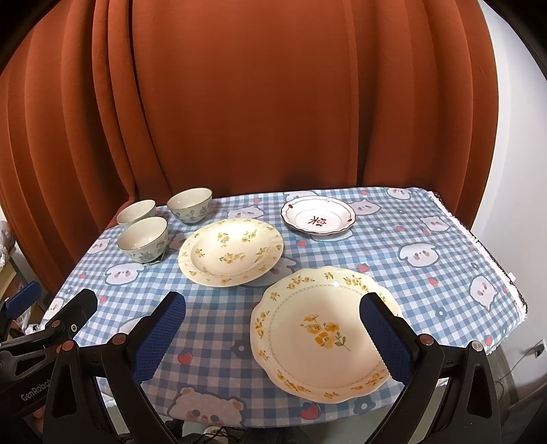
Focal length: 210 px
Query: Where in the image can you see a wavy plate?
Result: (323, 333)
